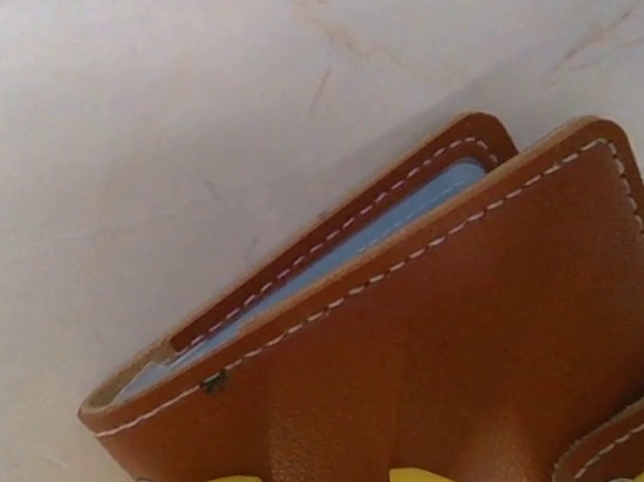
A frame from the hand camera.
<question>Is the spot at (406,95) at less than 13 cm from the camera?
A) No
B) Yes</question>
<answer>B) Yes</answer>
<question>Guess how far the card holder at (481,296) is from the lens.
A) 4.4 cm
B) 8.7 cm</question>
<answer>B) 8.7 cm</answer>
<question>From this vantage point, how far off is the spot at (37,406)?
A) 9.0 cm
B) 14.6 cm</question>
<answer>A) 9.0 cm</answer>
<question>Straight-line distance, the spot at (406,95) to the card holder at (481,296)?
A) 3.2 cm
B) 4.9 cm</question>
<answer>A) 3.2 cm</answer>
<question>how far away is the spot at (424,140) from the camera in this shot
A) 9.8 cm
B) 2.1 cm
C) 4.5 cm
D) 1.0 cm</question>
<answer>A) 9.8 cm</answer>
